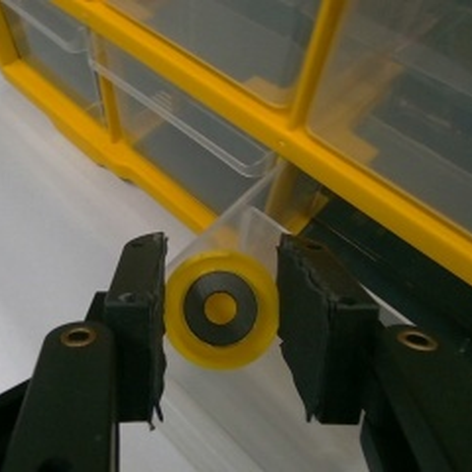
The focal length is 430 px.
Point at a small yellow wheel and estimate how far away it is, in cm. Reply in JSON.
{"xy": [221, 297], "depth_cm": 8.8}
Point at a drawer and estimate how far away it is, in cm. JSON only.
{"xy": [203, 164], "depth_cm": 23.3}
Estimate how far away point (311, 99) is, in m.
0.149
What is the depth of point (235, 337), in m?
0.087
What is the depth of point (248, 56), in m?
0.158
